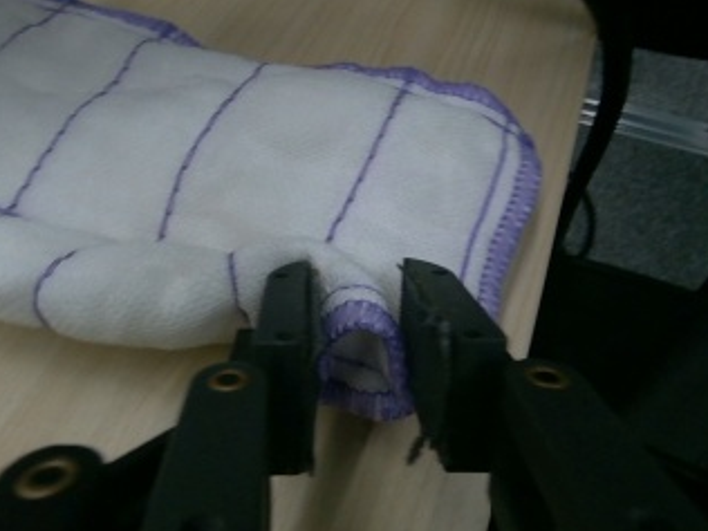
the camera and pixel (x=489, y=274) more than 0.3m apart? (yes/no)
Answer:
No.
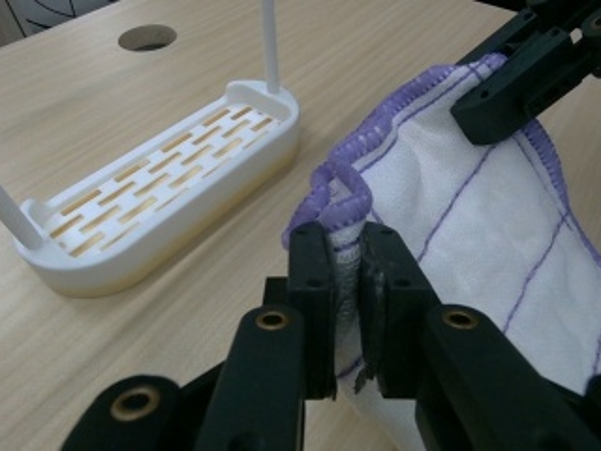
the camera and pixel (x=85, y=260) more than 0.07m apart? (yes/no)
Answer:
Yes.
